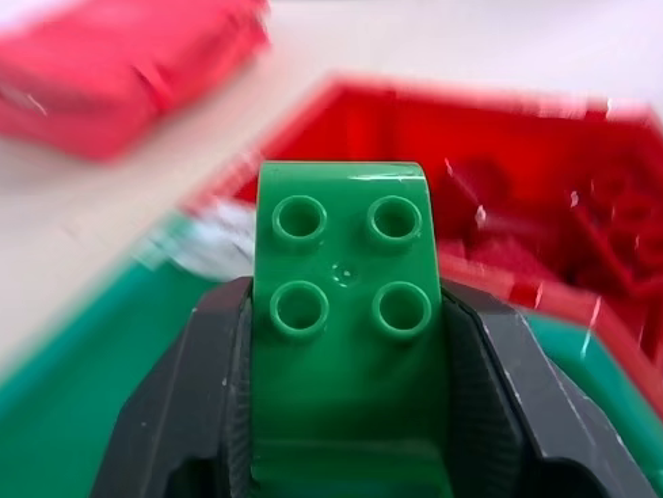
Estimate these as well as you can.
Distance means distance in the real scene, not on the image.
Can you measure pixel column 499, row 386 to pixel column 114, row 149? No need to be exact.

41 cm.

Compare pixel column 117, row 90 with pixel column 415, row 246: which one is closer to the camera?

Pixel column 415, row 246.

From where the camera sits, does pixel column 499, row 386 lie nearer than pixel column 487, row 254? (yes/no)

Yes.

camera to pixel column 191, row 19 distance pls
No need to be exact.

46 cm.

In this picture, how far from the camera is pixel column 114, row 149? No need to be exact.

42 cm.

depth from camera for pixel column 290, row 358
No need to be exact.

8 cm.

